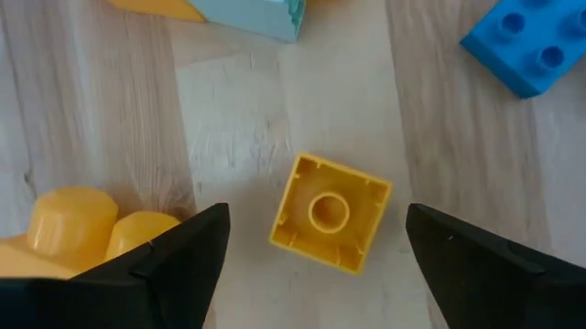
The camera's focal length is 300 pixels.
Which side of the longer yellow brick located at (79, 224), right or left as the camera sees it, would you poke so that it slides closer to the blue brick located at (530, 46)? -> left
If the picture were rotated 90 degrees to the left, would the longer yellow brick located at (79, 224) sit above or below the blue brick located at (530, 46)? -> below
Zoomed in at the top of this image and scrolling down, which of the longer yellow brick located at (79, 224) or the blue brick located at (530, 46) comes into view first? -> the blue brick
